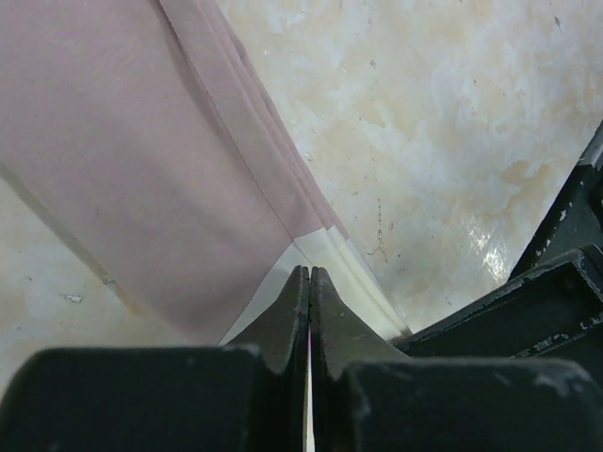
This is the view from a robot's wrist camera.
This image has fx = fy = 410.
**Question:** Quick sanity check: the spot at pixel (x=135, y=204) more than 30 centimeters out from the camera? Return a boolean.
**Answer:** false

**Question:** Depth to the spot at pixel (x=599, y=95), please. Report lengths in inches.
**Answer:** 11.4 inches

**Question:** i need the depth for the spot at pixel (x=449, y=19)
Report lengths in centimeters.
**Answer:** 21.3 centimeters

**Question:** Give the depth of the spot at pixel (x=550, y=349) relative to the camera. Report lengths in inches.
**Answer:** 5.5 inches

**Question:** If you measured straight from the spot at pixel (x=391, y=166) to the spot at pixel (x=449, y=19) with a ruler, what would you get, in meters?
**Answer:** 0.089 meters

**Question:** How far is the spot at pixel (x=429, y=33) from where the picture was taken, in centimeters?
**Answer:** 20.6 centimeters

